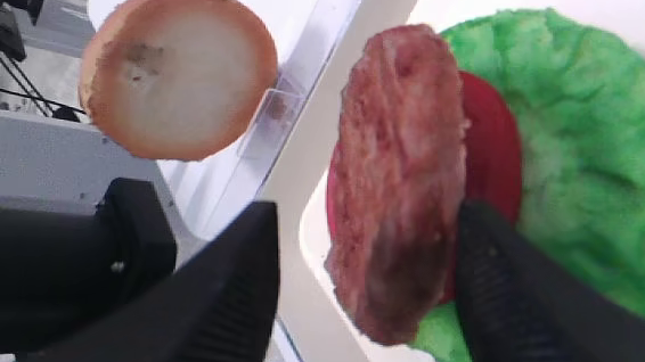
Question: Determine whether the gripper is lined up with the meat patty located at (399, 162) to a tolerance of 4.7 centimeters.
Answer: Yes.

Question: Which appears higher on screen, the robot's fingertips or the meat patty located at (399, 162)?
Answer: The meat patty located at (399, 162).

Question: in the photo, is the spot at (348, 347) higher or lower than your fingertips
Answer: Lower.

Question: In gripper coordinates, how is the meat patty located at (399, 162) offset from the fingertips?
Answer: Right 0.7 centimeters; up 2.3 centimeters; forward 0.8 centimeters.

